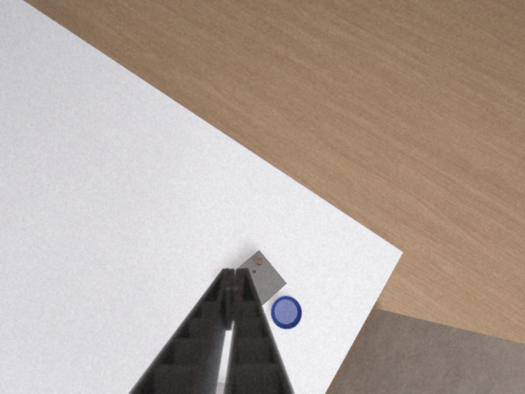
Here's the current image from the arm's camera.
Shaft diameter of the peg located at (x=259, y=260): 1 cm
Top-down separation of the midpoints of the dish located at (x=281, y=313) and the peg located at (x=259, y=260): 9 cm
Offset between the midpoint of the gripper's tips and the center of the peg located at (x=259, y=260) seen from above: 3 cm
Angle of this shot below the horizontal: 73°
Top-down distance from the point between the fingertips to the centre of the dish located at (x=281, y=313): 8 cm
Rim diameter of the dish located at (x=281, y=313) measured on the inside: 5 cm
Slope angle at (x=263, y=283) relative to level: 0°
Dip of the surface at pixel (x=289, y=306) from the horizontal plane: 2°
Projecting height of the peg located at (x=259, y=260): 4 cm
